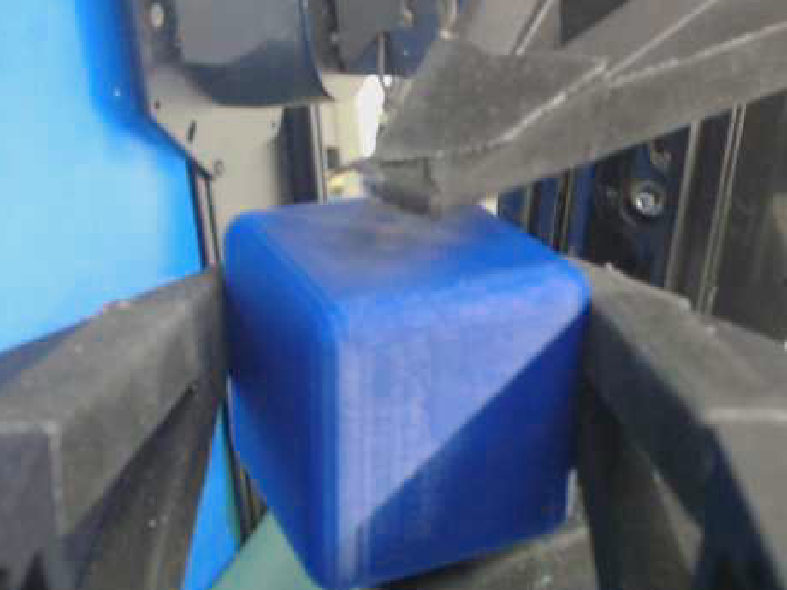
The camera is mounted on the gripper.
I'm about to grab the blue block at (399, 385). How wide is it in centimeters? Answer in JSON.
Answer: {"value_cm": 4.6}
